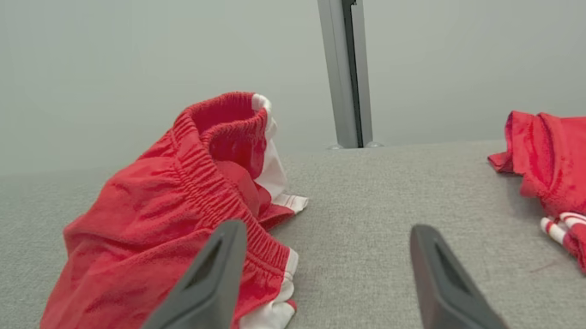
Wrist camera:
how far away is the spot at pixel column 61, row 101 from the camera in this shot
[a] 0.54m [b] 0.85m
b
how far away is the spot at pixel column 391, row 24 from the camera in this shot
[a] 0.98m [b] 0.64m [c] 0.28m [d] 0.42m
b
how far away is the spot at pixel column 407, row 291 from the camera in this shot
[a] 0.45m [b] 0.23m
b
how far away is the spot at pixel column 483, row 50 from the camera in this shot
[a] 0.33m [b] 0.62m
b
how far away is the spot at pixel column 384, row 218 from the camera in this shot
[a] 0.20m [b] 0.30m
b
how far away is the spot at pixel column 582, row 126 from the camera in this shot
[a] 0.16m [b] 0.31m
b
